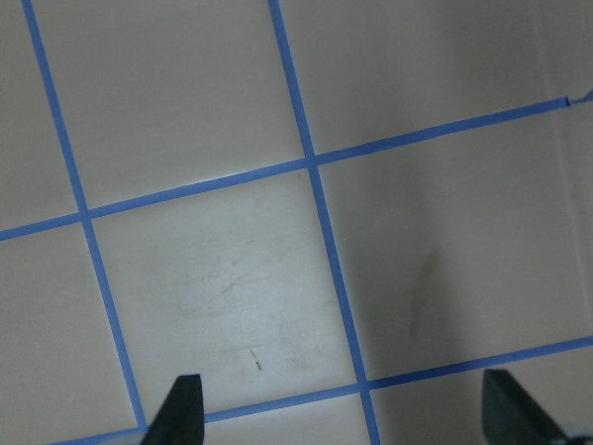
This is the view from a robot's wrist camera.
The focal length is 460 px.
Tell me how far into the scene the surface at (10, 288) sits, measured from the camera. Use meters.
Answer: roughly 0.495 m
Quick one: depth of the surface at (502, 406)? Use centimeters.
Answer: roughly 13.0 cm
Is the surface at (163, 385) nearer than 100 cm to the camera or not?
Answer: yep
